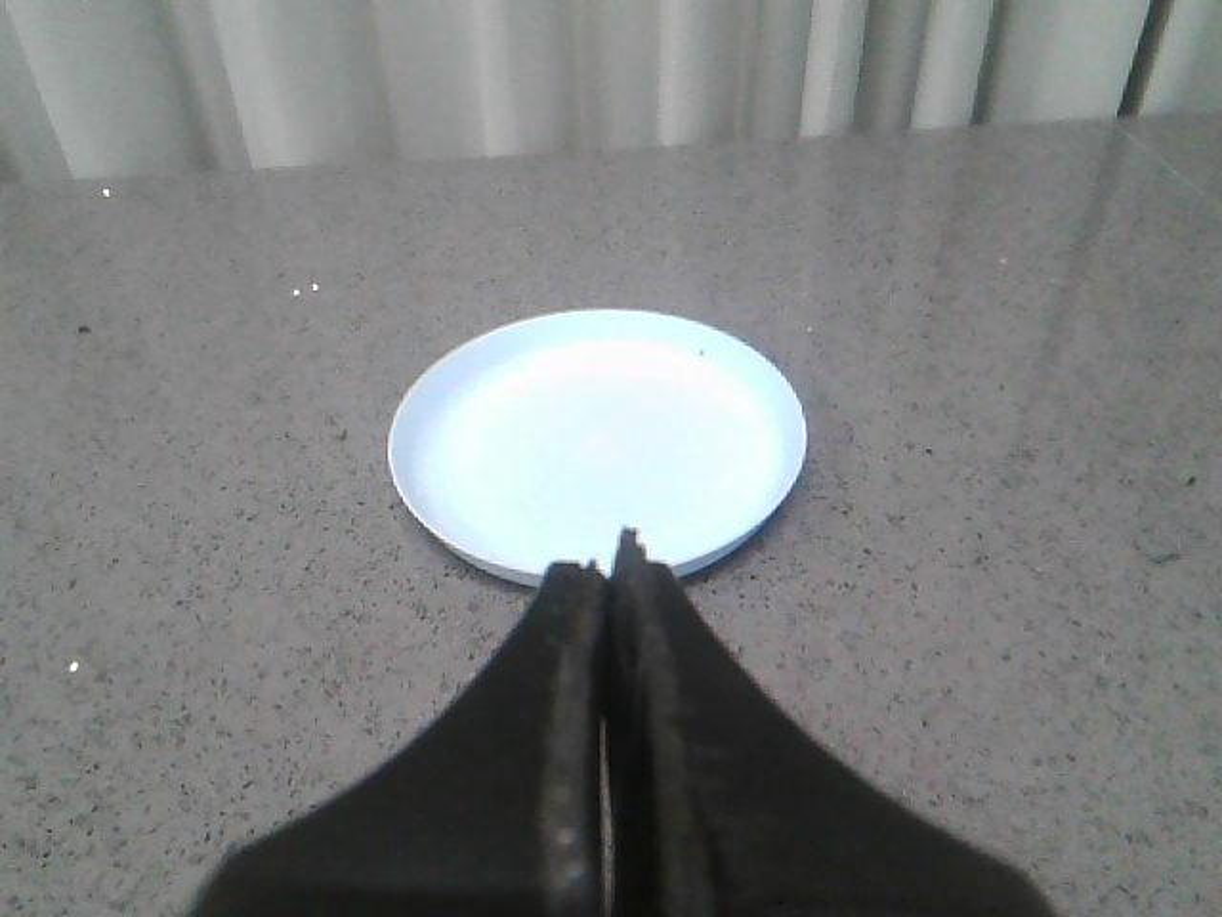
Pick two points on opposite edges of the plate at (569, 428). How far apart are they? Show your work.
Real size ≈ 18.1 cm
Opposite edges: (388, 458), (803, 431)
Size in the image = sqrt((803 - 388)^2 + (458 - 431)^2) = 416 px
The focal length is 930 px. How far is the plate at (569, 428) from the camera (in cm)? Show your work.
Depth = focal length * real size / size in the image = 930 * 18.1 / 416 = 40.5 cm
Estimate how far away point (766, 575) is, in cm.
37.2
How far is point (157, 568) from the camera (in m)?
0.39
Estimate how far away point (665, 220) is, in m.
0.61
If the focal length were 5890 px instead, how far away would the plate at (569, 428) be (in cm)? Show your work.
Depth = focal length * real size / size in the image = 5890 * 18.1 / 416 = 256.3 cm
